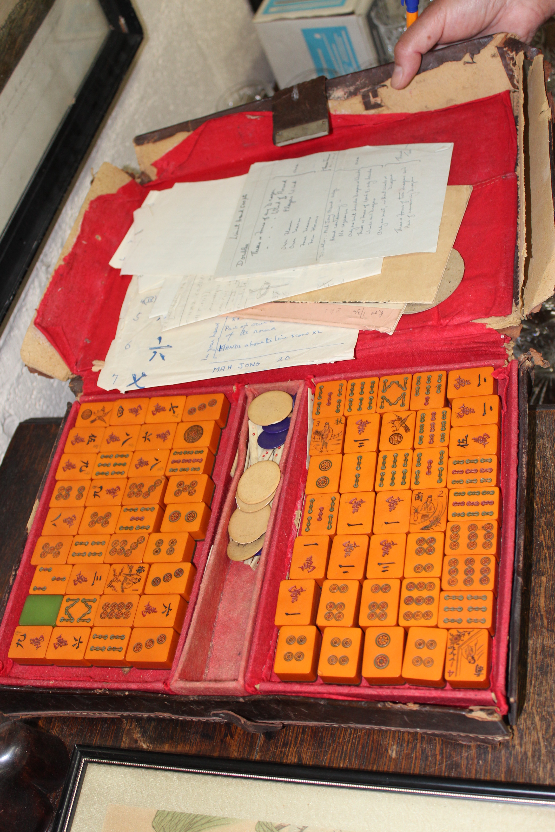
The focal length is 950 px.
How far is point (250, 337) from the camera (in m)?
0.61
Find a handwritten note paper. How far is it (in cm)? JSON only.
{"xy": [210, 347], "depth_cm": 61.6}
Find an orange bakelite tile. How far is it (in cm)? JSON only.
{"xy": [424, 656], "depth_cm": 47.1}
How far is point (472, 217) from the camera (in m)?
0.59
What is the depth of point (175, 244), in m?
0.67
